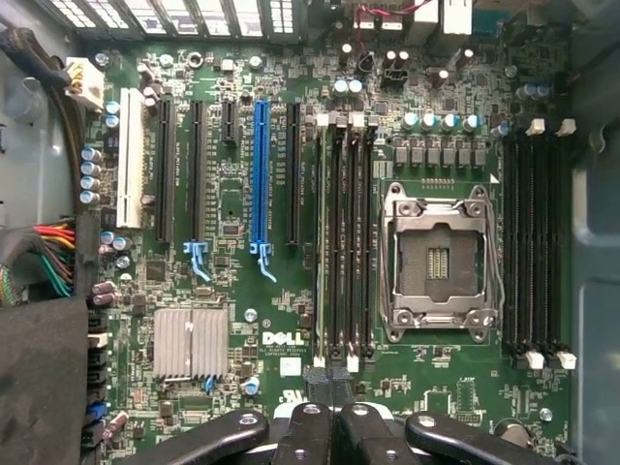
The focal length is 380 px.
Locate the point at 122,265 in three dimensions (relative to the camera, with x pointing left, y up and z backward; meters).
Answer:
(0.120, -0.019, -0.245)

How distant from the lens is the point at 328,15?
0.798 feet

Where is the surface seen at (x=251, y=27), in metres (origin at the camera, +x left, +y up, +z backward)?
(0.036, 0.131, -0.236)

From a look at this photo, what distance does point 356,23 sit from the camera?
0.24m

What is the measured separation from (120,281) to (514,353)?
0.26 m

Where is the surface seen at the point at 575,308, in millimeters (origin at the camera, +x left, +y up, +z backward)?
(-177, -47, -250)

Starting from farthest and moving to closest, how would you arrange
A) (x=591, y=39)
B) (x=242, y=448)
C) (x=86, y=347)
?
(x=591, y=39) > (x=86, y=347) > (x=242, y=448)

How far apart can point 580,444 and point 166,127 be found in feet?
1.10

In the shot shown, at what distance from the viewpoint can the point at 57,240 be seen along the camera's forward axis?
0.21 meters

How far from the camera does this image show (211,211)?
0.818 feet

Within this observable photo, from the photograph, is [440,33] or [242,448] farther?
[440,33]

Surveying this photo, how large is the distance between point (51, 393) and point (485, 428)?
0.851 ft

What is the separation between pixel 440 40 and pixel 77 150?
0.24m

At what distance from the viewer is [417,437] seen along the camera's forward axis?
0.281 feet

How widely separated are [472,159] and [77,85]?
0.25 metres

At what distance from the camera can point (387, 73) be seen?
0.25 m

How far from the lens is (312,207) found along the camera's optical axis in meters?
0.25

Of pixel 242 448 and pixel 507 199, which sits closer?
pixel 242 448

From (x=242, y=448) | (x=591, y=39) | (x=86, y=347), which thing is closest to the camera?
(x=242, y=448)

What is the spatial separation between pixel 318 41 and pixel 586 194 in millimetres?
205

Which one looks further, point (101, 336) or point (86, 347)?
point (101, 336)

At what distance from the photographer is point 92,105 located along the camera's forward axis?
0.24 m

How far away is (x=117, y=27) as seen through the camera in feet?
0.78
